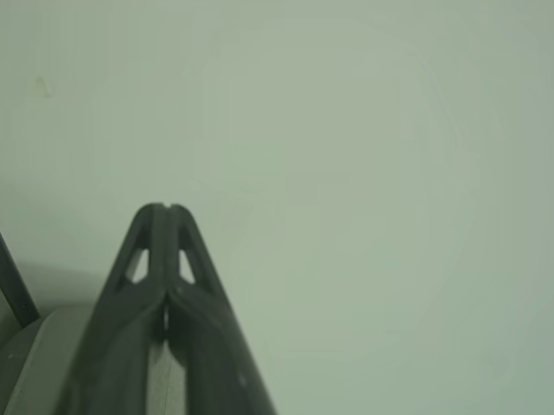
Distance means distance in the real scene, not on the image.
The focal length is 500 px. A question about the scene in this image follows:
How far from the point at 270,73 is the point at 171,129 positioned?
0.465ft

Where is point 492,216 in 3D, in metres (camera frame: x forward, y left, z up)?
(0.699, -0.269, -0.011)

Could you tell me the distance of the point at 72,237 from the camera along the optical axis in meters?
0.698

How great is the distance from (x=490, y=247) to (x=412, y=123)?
0.677 feet

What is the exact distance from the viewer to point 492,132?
2.141 feet

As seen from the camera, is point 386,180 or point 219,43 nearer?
point 219,43

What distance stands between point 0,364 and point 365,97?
681mm

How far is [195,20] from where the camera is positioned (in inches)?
21.94

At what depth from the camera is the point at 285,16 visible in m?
0.568

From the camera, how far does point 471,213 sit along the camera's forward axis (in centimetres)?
69.6

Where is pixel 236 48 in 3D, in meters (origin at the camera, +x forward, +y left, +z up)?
(0.579, 0.047, 0.188)

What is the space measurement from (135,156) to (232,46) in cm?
19.3

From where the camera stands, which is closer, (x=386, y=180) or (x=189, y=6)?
(x=189, y=6)

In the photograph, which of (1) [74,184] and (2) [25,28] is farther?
(1) [74,184]

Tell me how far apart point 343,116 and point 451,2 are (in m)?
0.164

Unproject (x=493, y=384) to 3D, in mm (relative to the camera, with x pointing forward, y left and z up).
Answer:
(832, -325, -270)

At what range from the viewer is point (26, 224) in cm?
67.7

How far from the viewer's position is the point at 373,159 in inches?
26.47

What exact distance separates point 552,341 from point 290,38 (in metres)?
0.581

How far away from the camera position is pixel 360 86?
620 millimetres

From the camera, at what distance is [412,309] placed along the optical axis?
77.0 centimetres
